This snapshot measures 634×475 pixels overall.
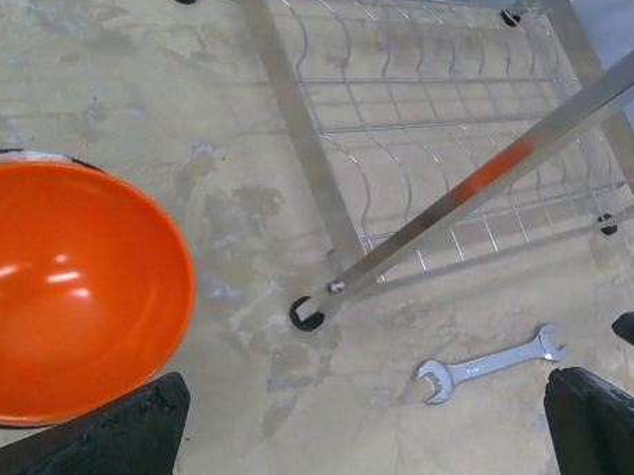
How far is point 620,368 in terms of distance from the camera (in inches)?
21.02

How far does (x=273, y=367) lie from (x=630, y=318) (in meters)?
0.220

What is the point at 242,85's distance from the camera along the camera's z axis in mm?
468

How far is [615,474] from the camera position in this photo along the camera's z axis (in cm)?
10.3

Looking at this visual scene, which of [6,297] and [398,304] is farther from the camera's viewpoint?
[398,304]

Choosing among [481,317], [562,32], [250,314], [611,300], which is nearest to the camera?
[250,314]

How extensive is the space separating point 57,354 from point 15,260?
1.72 inches

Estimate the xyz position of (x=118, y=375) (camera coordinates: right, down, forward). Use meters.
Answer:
(-0.082, 0.058, 0.261)

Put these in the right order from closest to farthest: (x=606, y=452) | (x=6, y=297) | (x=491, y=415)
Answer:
1. (x=606, y=452)
2. (x=6, y=297)
3. (x=491, y=415)

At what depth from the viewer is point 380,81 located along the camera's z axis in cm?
53.7

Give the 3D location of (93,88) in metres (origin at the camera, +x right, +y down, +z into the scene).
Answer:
(-0.140, -0.094, 0.414)

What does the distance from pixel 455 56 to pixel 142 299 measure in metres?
0.443

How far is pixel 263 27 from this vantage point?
43.6cm

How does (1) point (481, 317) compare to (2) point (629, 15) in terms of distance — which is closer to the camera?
(1) point (481, 317)

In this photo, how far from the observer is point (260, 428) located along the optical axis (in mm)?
369

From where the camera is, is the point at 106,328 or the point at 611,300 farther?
the point at 611,300

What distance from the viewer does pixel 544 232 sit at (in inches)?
22.07

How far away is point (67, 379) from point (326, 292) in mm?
172

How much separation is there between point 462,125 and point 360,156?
0.132 m

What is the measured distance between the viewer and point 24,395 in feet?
0.808

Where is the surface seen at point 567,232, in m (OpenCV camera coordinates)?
(0.250, -0.006, 0.568)

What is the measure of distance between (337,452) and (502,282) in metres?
0.220

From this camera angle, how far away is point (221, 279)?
39.8cm
